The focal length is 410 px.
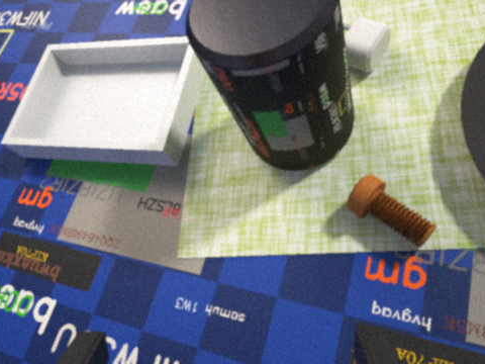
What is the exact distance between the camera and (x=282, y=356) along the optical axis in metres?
0.22

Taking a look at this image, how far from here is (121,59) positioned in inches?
13.92

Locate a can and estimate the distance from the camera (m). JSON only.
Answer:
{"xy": [279, 73], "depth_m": 0.178}

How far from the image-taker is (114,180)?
31.2 centimetres

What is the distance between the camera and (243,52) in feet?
0.57

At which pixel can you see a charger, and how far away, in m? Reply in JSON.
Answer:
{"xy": [366, 44], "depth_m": 0.262}

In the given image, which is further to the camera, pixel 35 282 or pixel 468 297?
pixel 35 282

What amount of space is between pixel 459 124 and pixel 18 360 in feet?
1.05

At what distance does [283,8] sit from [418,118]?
0.13 meters

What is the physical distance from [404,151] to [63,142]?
24.3 cm

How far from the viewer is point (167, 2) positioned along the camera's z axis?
1.249ft

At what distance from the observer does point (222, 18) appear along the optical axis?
187mm

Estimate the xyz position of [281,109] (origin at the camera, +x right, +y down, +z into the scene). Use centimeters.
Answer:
(1.9, -3.6, 20.1)

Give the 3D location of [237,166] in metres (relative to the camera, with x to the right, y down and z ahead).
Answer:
(-0.003, -0.011, 0.282)

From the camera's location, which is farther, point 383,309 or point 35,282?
point 35,282

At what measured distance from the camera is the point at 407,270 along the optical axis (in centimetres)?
22.1

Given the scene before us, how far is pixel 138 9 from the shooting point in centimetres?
39.0

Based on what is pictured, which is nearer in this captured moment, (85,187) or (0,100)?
(85,187)

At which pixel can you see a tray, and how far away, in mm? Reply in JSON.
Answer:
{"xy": [109, 102], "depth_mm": 343}

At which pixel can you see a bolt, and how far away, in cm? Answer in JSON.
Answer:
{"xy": [388, 210], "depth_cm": 21.8}

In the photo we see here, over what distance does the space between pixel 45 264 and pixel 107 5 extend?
257mm
